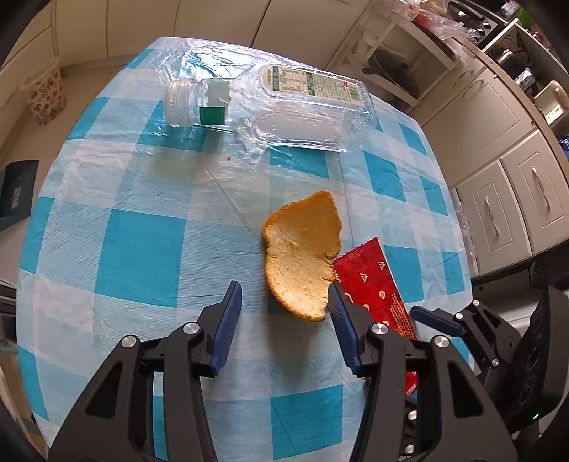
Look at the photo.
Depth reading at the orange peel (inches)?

approx. 5.7 inches

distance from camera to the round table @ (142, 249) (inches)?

approx. 4.4 inches

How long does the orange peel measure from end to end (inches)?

approx. 3.0 inches

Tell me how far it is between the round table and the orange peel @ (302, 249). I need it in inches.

approx. 4.1 inches

